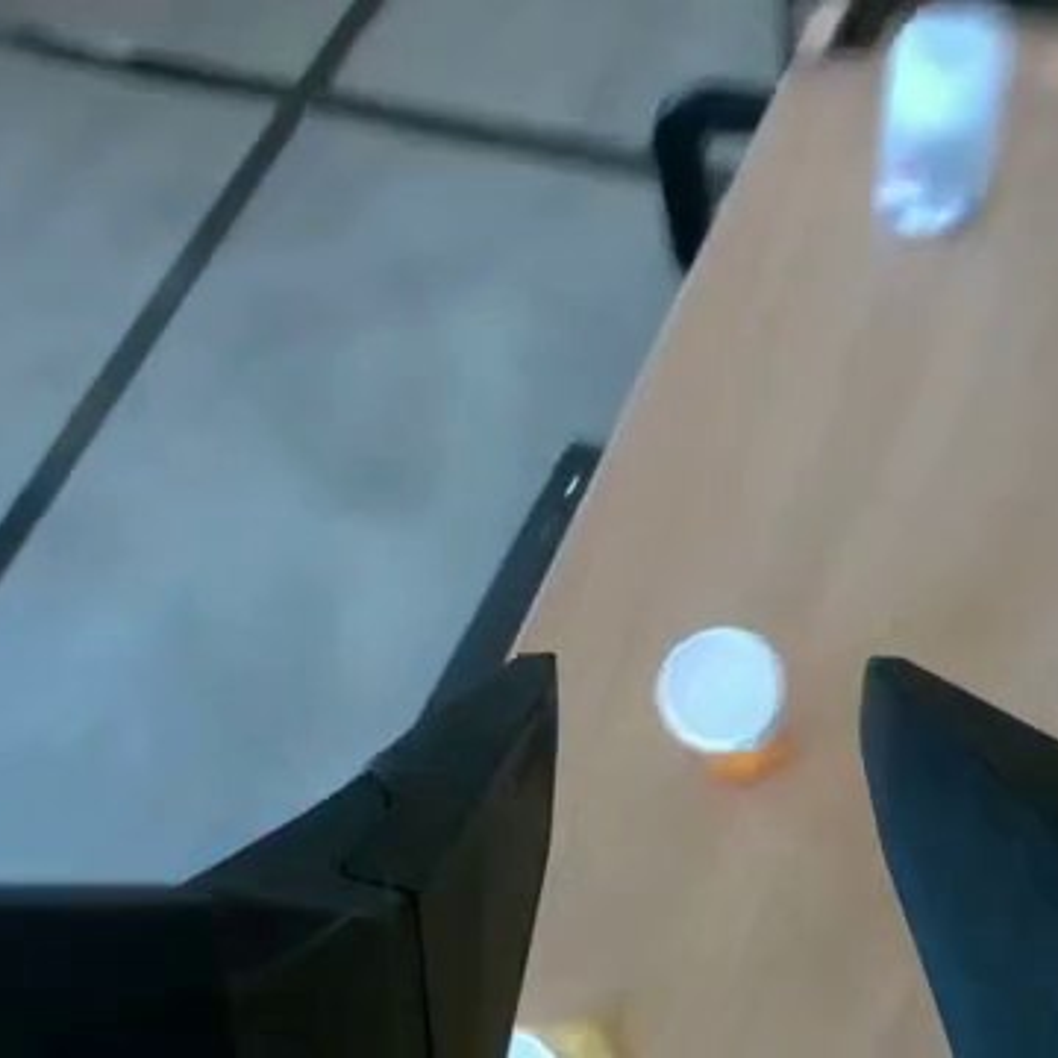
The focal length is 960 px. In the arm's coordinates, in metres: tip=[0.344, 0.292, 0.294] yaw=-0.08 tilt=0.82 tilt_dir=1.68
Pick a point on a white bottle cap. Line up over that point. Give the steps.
White bottle cap: pixel (724, 674)
Spot straight below the gripper: (805, 868)
Gap right in the picture ≈ -0.012 m
Gap up in the picture ≈ 0.033 m
Picture right, in the arm's axes = (cos(yaw), sin(yaw)) = (cos(-0.08), sin(-0.08)) = (0.997, -0.080)
Picture up, in the arm's axes = (-sin(yaw), cos(yaw)) = (0.080, 0.997)
Move = gap right × picture right + gap up × picture up = -0.012 × (0.997, -0.080) + 0.033 × (0.080, 0.997) = (-0.009, 0.034) m
Goal = tip + move = (0.344, 0.292) + (-0.009, 0.034) = (0.335, 0.326) m
Distance to move = √((-0.009)² + 0.034²) = 0.035 m
Lined up before the move (within 0.02 m)? 0.035 ≥ 0.02, so no
